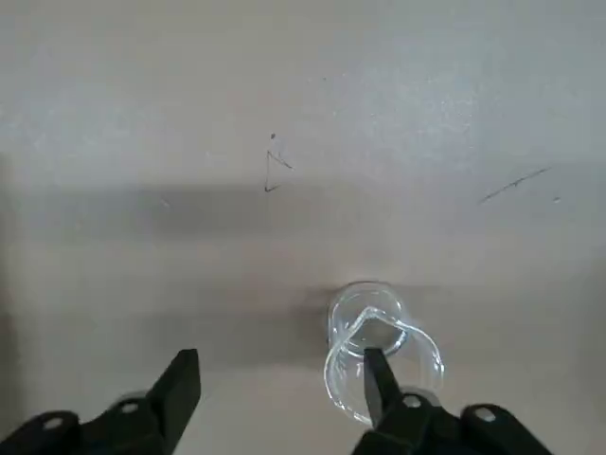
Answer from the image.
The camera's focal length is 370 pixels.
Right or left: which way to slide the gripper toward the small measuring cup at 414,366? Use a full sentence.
Compared with the jaws, the small measuring cup at 414,366 is off to the right.

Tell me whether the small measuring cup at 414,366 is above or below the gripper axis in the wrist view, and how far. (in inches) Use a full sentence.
To line the gripper up with the small measuring cup at 414,366 in its own frame, it must move 1.3 inches down.

